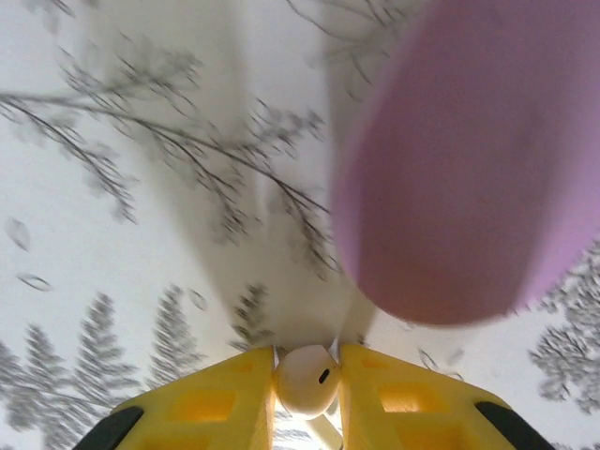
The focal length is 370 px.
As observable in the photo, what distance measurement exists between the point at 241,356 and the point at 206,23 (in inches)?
2.72

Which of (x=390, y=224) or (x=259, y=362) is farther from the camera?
(x=259, y=362)

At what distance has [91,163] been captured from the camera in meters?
0.076

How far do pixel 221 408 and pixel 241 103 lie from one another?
2.37 inches

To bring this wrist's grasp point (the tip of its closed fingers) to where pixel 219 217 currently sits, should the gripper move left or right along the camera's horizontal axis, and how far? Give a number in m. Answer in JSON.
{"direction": "left", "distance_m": 0.019}

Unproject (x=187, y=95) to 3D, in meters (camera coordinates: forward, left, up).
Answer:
(0.071, 0.022, 0.025)

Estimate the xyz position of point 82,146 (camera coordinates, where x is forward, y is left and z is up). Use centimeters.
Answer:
(7.5, 4.5, 1.6)

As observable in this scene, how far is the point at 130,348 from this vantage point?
0.092m

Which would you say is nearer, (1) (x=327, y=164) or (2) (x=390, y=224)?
(2) (x=390, y=224)

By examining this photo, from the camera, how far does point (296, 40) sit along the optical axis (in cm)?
6.8

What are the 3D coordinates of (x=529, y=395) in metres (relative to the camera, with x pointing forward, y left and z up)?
(0.096, -0.060, -0.045)

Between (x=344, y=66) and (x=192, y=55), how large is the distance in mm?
29

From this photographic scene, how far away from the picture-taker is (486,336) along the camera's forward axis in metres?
0.089

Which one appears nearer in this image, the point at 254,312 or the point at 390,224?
the point at 390,224

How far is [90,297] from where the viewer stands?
87 mm

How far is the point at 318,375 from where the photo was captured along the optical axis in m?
0.084

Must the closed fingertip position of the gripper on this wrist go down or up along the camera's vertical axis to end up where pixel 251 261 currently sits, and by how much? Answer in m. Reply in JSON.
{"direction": "up", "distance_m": 0.027}

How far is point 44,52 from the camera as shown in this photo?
0.227 ft

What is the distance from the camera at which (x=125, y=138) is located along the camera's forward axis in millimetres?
74

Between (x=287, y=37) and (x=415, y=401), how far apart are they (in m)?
0.075

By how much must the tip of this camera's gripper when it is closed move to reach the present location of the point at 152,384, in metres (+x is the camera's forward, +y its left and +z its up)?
(0.003, 0.041, -0.007)

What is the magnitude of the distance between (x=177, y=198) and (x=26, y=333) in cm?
5.5

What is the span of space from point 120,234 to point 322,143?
0.161 ft

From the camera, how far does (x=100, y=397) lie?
0.098 metres

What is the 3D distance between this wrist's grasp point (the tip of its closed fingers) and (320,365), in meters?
0.009
